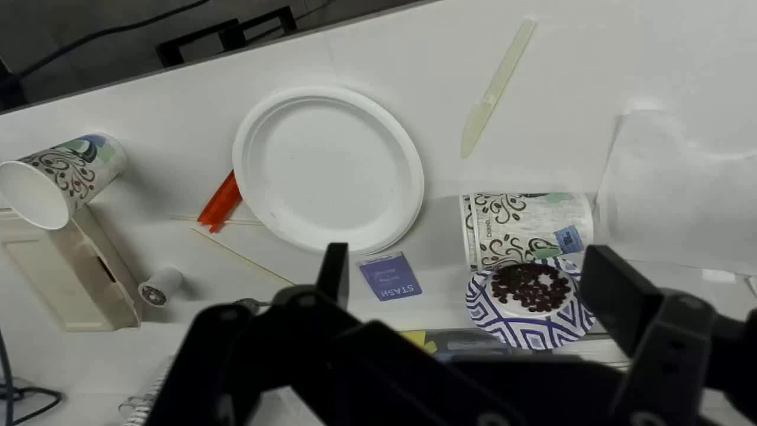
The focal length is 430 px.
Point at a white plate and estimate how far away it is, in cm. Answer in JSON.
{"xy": [332, 168], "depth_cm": 51.4}
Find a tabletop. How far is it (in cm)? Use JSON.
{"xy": [437, 64], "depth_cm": 42.7}
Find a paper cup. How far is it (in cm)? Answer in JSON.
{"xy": [527, 225], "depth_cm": 42.4}
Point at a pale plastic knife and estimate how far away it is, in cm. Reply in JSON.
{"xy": [496, 92], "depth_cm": 42.9}
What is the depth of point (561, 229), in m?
0.42
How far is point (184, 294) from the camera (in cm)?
68.7
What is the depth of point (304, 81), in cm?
46.4
